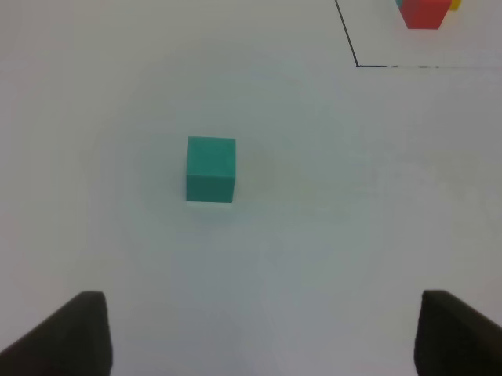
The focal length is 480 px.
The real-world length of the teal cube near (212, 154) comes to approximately 5.3 centimetres.
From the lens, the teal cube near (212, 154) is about 37.6 centimetres away.
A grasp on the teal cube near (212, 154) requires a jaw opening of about 3.7 centimetres.
